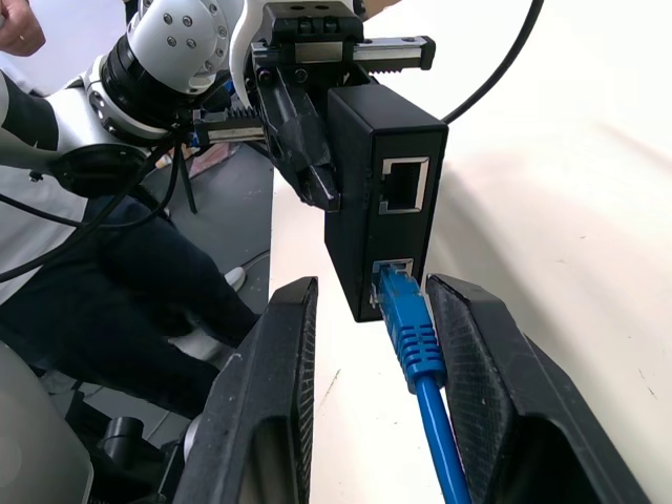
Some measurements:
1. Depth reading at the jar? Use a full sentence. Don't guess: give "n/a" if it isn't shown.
n/a
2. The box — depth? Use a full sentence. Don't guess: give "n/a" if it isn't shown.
The box appears at a camera distance of 10.6 cm.
